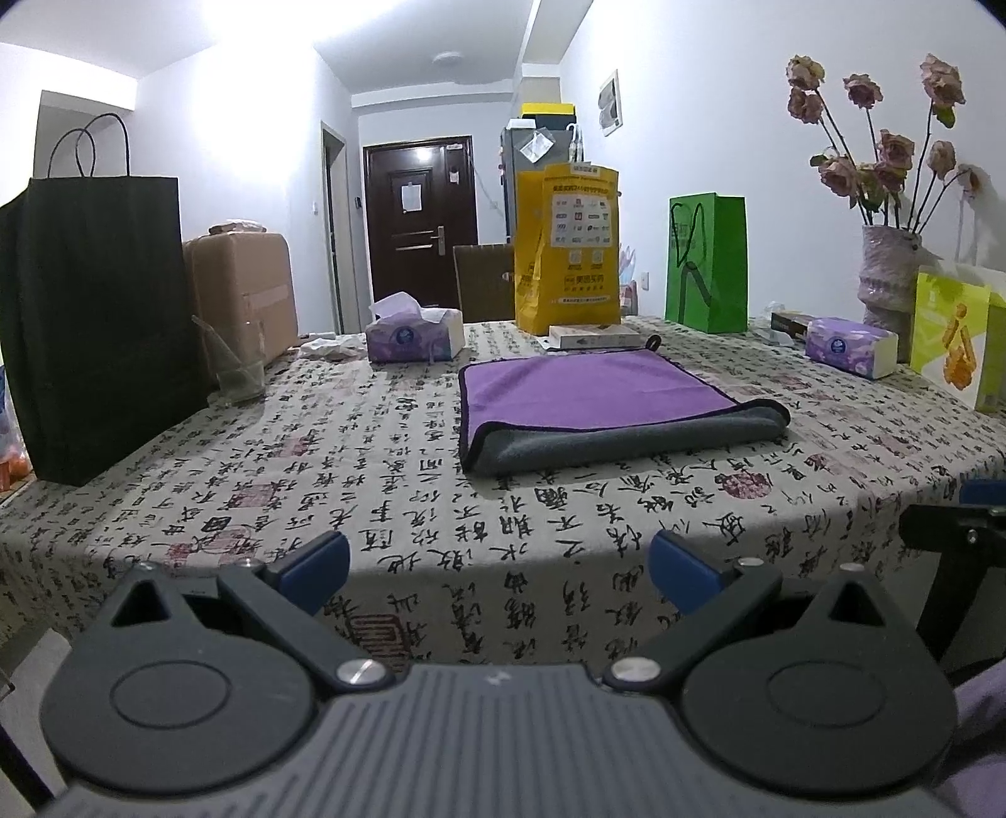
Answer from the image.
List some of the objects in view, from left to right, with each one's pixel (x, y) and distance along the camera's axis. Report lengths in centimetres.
1. brown cardboard box: [237, 278], 58.4 cm
2. purple tissue pack: [402, 330], 68.2 cm
3. brown chair: [485, 275], 148.5 cm
4. purple mat: [531, 413], 46.1 cm
5. yellow snack bag: [566, 248], 76.4 cm
6. white box: [585, 336], 71.0 cm
7. green paper bag: [707, 285], 80.1 cm
8. dried pink rose: [806, 107], 54.7 cm
9. dried pink rose: [840, 174], 50.2 cm
10. purple tissue pack: [854, 347], 53.9 cm

